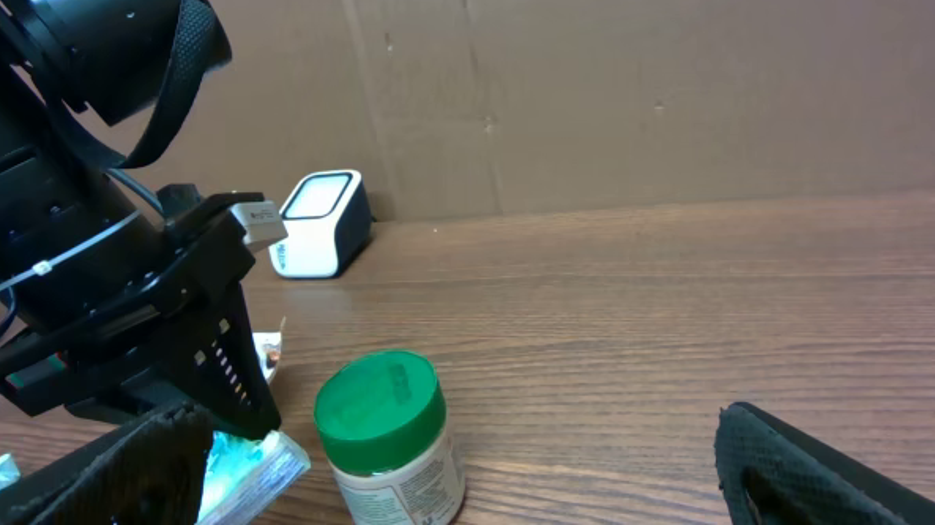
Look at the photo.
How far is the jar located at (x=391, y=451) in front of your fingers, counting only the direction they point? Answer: approximately 10.6cm
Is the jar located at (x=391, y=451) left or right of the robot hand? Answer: left
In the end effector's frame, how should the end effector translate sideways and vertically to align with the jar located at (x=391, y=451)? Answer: 3.9cm left / 12.1cm down
